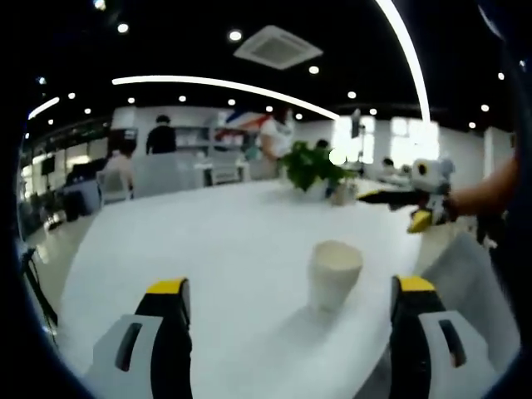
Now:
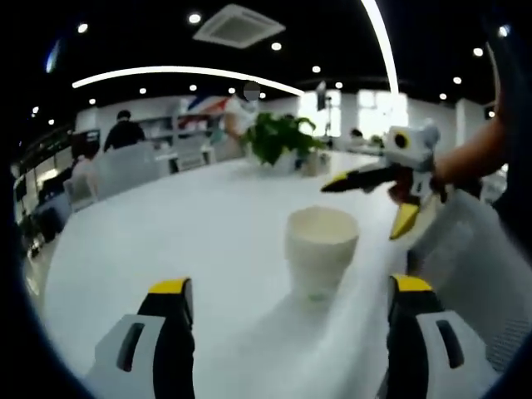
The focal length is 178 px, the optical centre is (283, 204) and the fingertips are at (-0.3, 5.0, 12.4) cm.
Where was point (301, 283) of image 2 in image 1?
[317, 297]
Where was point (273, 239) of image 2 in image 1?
[298, 261]
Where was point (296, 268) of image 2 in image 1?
[314, 285]
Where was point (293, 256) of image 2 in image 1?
[313, 276]
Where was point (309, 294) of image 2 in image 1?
[321, 307]
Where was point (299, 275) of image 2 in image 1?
[316, 291]
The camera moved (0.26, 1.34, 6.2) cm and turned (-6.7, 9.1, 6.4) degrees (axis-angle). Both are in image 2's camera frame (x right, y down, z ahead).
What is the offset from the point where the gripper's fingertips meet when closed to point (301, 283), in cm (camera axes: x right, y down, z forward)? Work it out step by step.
In image 1: (317, 297)
Lens distortion: too large to triangulate
Estimated depth ≈ 17.9 cm
Right of the camera ≈ 1.9 cm
Down from the camera ≈ 8.5 cm
From the fingertips = (right, down, depth) - fingertips = (1.9, 8.5, 17.9) - (-0.3, 5.0, 12.4) = (2.2, 3.5, 5.5) cm
Between the fingers? no
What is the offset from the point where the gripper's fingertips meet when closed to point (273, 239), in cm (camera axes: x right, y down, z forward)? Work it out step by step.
In image 1: (298, 261)
Lens distortion: small
With the camera's turn undone = (298, 261) rotated by (6.7, -9.1, -6.4) degrees = (275, 238)
Disparity in x = 275 - 273 = 2 px, too small to triangulate
Estimated depth ≈ 34.2 cm
Right of the camera ≈ -2.1 cm
Down from the camera ≈ 6.9 cm
From the fingertips = (right, down, depth) - fingertips = (-2.1, 6.9, 34.2) - (-0.3, 5.0, 12.4) = (-1.8, 1.9, 21.8) cm
Between the fingers? no
